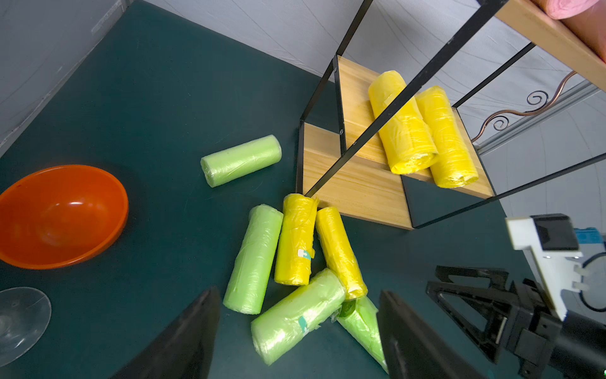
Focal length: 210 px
1. Which direction would be a mistaken instruction for sliding from the outermost yellow roll at (x=341, y=262) over to the light green roll at (x=245, y=158) in this image, left or right?
1: right
2: left
1
2. If the gripper must move toward the outermost yellow roll at (x=341, y=262), should it shift right or left in this view?
1: left
2: right
2
